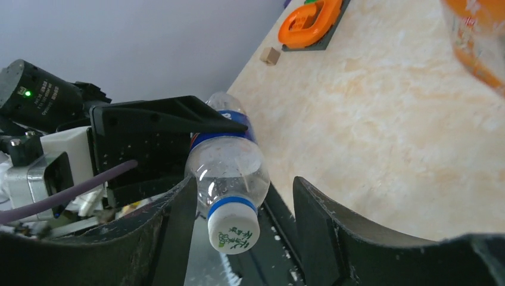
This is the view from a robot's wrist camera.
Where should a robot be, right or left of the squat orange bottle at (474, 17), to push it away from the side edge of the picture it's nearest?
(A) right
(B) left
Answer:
(A) right
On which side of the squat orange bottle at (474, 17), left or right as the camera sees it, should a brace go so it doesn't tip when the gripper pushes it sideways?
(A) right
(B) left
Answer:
(A) right
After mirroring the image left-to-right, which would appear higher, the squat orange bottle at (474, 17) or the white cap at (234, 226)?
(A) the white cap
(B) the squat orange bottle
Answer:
(B) the squat orange bottle
